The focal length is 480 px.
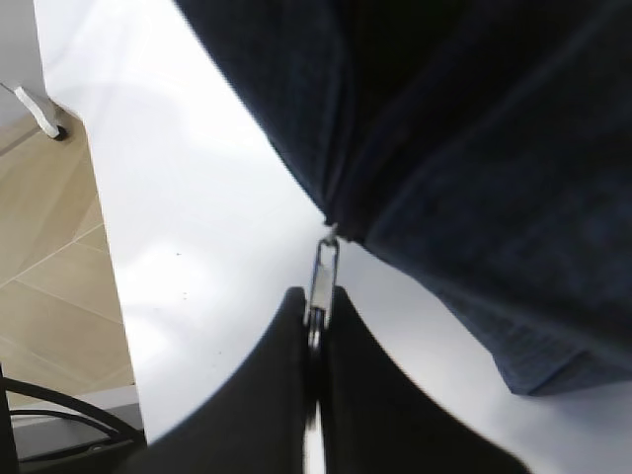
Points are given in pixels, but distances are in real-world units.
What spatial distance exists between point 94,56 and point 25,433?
0.376 metres

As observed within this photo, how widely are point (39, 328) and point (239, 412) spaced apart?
1.567 m

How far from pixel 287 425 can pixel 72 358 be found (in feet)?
4.737

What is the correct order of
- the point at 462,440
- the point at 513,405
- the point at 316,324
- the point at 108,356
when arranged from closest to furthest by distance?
the point at 462,440 → the point at 316,324 → the point at 513,405 → the point at 108,356

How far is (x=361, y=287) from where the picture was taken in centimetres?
19.6

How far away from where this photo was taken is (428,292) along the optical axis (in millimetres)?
185

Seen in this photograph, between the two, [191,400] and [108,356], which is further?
[108,356]

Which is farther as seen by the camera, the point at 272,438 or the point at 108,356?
the point at 108,356

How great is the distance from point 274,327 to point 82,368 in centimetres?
138.2

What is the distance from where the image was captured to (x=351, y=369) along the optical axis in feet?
0.270

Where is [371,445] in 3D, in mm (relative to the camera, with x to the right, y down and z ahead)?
(7, 28, 61)

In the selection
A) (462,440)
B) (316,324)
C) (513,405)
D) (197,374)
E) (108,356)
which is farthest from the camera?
(108,356)

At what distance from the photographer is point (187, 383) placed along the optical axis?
0.691 ft

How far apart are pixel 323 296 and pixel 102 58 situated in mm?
303

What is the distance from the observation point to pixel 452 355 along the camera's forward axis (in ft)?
0.564

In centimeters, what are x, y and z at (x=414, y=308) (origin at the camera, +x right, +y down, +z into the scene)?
(3.6, 3.4, 18.4)

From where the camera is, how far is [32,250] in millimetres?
1529

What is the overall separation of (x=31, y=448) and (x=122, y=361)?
0.811m

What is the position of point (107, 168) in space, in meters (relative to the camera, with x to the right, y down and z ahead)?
(-0.126, -0.030, 0.291)

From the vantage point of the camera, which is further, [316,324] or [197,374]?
[197,374]

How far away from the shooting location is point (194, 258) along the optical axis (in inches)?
9.36

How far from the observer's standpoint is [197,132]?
273 mm

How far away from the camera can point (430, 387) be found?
0.560 feet
